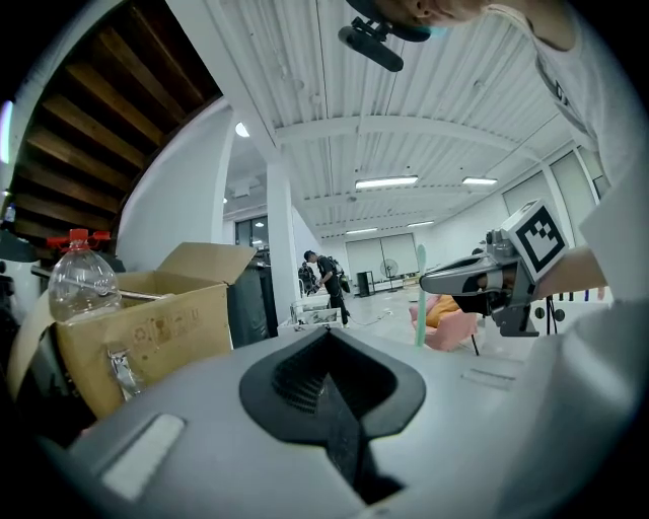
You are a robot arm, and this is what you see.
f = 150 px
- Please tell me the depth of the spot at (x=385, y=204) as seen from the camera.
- The depth is 370 cm.
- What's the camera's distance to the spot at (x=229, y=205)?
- Maybe 472 cm.
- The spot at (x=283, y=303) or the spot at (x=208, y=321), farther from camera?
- The spot at (x=283, y=303) is further.
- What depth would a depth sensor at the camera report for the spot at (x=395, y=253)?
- I'd say 446 cm.
